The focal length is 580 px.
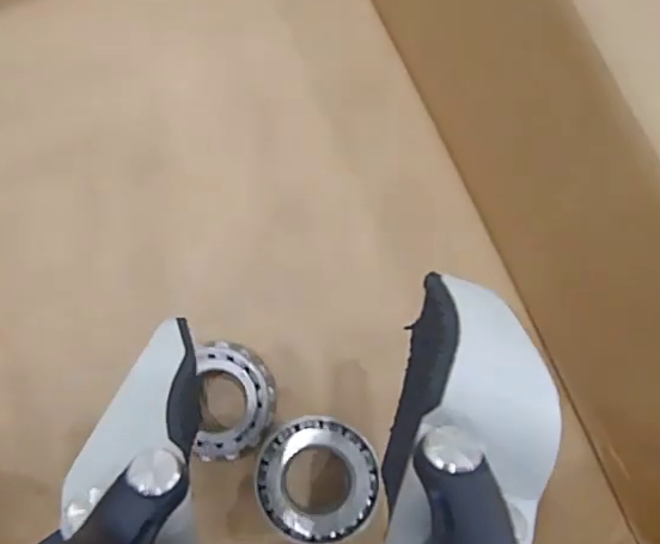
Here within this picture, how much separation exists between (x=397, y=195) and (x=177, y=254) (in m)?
0.08

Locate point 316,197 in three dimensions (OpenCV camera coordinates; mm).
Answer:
(-6, -25, 195)

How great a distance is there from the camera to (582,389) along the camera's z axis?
17.9 cm

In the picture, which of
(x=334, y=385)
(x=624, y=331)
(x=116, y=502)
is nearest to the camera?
(x=116, y=502)

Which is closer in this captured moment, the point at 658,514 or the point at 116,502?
the point at 116,502

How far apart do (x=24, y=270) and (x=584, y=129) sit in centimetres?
17.1

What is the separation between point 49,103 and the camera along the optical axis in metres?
0.19

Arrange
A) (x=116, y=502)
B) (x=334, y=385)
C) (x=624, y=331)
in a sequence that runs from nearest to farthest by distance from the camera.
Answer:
(x=116, y=502), (x=624, y=331), (x=334, y=385)

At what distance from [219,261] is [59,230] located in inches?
2.13

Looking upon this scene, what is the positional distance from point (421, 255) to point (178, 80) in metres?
0.10

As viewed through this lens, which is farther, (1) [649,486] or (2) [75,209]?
(2) [75,209]

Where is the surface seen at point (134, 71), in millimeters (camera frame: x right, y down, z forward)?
(-69, -70, 200)

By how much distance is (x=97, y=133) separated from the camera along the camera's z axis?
0.19 m

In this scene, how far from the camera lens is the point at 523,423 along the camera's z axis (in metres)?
0.09

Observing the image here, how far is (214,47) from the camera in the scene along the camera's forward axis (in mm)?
204

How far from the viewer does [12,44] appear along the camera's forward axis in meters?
0.20

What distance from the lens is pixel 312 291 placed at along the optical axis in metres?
0.19

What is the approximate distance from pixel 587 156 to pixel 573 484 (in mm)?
101

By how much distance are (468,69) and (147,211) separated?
11.1 cm

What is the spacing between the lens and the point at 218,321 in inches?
7.19

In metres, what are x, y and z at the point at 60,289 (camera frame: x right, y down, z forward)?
(-0.088, 0.006, 0.180)

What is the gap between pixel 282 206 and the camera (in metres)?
0.19

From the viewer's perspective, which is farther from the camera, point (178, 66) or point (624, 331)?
point (178, 66)
